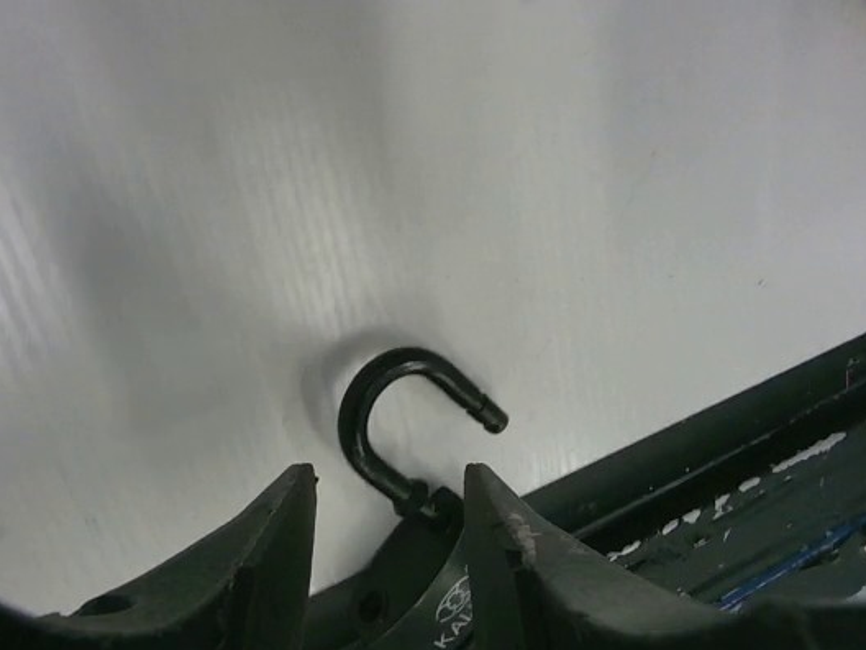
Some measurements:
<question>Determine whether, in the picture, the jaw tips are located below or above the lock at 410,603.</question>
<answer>above</answer>
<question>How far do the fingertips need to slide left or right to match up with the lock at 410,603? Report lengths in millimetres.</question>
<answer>6 millimetres to the right</answer>
